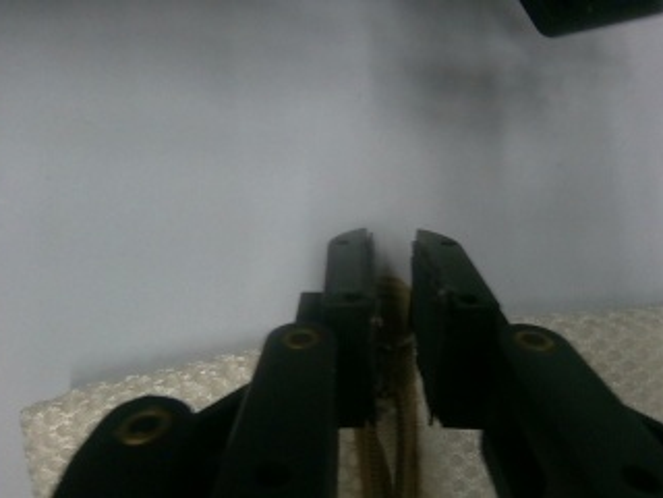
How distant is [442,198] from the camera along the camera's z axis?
0.384ft

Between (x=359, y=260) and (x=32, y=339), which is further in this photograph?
(x=32, y=339)

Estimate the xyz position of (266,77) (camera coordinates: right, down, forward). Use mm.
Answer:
(-18, -46, 122)

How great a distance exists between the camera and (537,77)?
119mm

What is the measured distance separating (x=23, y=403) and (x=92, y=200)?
0.181 ft

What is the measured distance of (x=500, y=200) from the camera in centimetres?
11.6

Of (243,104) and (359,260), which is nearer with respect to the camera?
(359,260)

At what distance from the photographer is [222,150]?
12.1 centimetres

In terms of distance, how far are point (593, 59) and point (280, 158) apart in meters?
0.089

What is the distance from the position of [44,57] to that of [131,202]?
4.8cm

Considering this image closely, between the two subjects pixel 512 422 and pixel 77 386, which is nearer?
pixel 512 422

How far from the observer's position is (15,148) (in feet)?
0.406

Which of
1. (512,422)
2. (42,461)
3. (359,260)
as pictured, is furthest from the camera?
(42,461)

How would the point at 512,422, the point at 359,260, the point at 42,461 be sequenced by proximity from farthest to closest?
the point at 42,461 → the point at 359,260 → the point at 512,422

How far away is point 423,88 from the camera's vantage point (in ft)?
0.394

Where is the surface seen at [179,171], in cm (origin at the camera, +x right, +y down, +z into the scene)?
(-4.0, -2.1, 12.1)

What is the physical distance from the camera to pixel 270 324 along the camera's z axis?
11.6 cm

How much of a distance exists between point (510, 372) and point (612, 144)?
8.7cm

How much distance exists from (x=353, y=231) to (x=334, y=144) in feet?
0.080

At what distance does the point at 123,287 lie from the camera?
0.390 feet

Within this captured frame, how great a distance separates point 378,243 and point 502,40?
0.065 metres

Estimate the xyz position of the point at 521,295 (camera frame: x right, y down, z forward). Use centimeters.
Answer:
(4.9, 1.2, 11.4)

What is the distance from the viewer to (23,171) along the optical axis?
0.123m
